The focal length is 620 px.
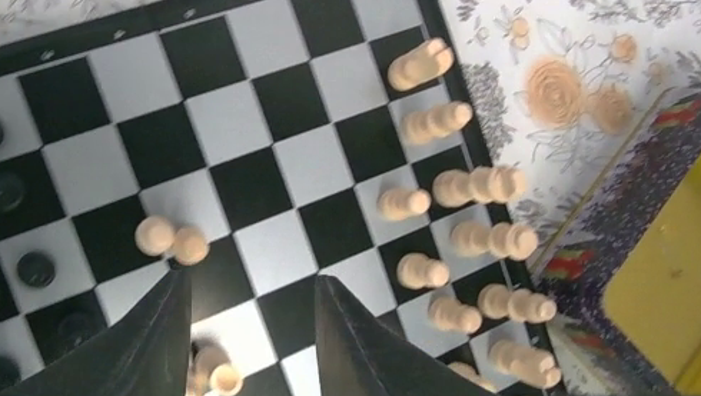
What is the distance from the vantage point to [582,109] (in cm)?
37.6

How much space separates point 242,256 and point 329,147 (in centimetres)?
6.6

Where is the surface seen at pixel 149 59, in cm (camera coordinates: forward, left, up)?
(26.3, 8.9, 6.1)

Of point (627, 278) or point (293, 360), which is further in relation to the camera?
point (627, 278)

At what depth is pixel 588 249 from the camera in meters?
0.332

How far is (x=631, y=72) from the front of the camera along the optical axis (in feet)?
1.283

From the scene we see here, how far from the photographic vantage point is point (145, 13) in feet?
0.864

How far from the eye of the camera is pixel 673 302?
0.391m

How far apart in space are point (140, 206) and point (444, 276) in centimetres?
13.9

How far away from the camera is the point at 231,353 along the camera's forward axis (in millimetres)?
272

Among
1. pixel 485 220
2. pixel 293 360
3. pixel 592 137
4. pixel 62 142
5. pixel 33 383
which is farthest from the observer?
pixel 592 137

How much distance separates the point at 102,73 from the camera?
10.01 inches

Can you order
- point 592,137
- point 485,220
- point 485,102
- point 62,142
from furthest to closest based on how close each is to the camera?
point 592,137 > point 485,102 > point 485,220 > point 62,142

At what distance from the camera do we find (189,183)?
267 millimetres

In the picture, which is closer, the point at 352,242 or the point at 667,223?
the point at 352,242

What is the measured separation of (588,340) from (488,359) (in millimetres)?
56

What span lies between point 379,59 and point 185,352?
21.0cm

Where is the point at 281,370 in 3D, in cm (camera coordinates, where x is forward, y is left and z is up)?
(28.1, 3.3, -8.0)

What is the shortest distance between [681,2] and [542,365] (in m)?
0.255

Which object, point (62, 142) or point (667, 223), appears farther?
point (667, 223)

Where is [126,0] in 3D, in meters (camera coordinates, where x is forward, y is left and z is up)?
(0.275, 0.104, 0.092)

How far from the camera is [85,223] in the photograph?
24.9cm

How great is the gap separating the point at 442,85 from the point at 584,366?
183mm
